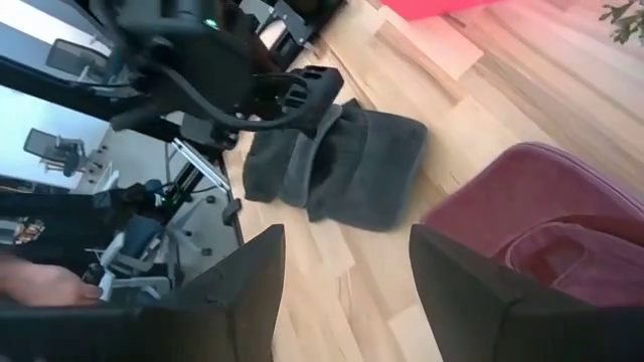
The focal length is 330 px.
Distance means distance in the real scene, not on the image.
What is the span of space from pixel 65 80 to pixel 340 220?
51.7 cm

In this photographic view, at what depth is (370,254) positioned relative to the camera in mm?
409

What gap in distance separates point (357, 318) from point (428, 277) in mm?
337

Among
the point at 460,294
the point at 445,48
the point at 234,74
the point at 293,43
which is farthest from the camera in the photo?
the point at 293,43

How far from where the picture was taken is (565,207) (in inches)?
10.30

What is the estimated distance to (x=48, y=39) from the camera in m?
4.040

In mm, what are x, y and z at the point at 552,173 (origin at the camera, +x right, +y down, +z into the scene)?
(193, -8, 267)

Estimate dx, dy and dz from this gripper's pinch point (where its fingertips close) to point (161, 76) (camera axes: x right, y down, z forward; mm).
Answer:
(-105, -83, 85)

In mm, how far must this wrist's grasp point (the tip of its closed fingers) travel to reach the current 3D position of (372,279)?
310

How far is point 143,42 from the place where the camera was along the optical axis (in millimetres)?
179

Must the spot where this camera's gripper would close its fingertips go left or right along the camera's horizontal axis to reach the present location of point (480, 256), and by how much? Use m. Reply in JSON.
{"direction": "right", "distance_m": 0.030}

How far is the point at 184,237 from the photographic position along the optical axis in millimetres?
2420

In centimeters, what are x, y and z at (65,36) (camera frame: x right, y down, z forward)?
(-323.0, -187.5, 411.3)

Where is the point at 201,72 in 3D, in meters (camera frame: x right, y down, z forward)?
(-0.072, -0.068, 0.199)

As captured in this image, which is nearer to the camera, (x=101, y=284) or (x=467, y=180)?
(x=467, y=180)

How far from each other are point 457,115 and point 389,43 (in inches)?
6.76

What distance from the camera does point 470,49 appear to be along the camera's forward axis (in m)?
0.386

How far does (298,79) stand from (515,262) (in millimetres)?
244

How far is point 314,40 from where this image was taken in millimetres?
614

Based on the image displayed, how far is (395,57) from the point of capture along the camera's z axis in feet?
1.518

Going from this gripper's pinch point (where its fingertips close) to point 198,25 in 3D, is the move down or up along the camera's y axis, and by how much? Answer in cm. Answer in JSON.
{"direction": "up", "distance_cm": 10.5}

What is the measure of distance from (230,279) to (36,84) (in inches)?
25.71

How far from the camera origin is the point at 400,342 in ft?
1.163

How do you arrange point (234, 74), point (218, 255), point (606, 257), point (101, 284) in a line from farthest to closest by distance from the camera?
point (218, 255)
point (101, 284)
point (606, 257)
point (234, 74)

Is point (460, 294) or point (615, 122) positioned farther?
point (615, 122)

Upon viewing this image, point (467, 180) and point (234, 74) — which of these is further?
point (467, 180)

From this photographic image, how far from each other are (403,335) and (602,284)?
0.617 feet
